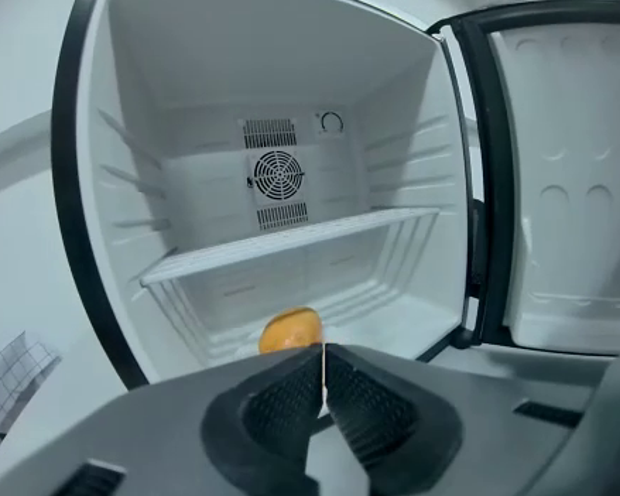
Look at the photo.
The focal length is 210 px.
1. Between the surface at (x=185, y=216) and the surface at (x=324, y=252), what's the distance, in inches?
10 inches
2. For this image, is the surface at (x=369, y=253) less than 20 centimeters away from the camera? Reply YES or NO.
NO
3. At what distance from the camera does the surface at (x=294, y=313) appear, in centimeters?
27 centimeters
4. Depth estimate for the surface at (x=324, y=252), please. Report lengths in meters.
0.40 meters
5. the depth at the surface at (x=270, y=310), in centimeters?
38 centimeters
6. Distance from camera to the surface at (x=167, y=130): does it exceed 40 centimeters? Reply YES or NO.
NO
